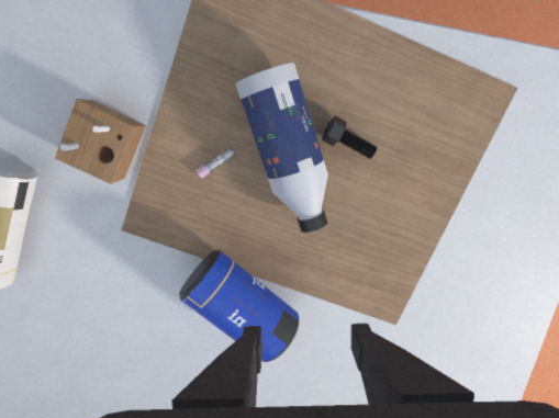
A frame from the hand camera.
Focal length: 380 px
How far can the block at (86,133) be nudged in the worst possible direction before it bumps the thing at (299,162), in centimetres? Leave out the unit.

10.5

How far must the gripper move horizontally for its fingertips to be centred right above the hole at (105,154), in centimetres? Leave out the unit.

18.3

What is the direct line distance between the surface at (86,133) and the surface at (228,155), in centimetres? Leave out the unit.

13.8

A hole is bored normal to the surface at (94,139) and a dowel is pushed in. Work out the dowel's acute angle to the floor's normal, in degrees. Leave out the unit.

0

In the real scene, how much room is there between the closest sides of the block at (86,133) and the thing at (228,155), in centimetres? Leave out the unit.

6.7

